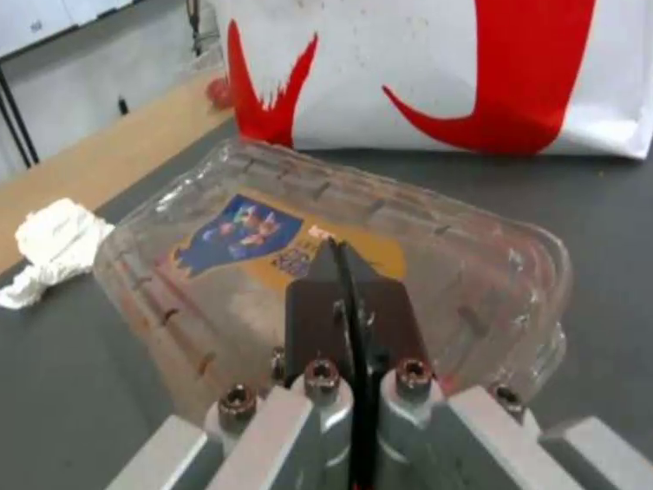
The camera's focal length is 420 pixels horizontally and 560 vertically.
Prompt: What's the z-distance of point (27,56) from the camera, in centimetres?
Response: Approximately 232.4 centimetres.

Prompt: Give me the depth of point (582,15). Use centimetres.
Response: Point (582,15) sits about 21.0 centimetres away.

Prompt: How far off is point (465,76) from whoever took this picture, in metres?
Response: Depth: 0.234 metres.

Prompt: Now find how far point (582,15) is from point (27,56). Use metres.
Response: Best guess: 2.892 metres.

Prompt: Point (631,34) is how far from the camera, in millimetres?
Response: It's about 213 millimetres away.

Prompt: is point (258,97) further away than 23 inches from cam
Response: Nope

